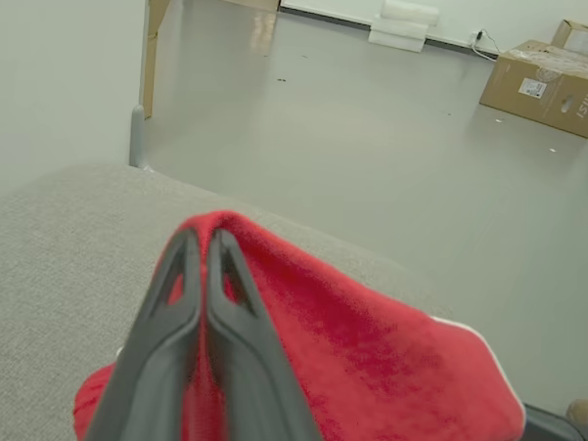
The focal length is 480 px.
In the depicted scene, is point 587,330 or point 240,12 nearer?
point 587,330

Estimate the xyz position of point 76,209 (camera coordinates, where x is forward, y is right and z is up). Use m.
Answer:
(0.475, -0.229, 0.012)

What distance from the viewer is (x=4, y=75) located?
69.2 centimetres

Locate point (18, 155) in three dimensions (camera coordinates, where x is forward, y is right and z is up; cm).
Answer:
(78.2, -49.5, 11.9)

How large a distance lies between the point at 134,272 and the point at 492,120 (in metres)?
2.268

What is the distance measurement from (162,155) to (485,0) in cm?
251.5

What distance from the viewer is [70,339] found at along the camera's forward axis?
0.326 metres

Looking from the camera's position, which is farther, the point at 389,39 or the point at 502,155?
the point at 389,39

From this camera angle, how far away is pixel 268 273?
0.334 feet

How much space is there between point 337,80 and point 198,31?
0.981 metres

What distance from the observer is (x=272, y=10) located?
11.983 ft

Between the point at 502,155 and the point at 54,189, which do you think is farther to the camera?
the point at 502,155

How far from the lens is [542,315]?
1239mm

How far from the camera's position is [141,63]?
3.455 feet

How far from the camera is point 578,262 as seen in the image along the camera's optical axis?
1.485m

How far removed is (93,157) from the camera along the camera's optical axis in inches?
39.44

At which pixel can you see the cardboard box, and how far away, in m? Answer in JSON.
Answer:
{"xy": [569, 73], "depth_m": 2.330}

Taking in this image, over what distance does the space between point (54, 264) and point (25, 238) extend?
0.054 m
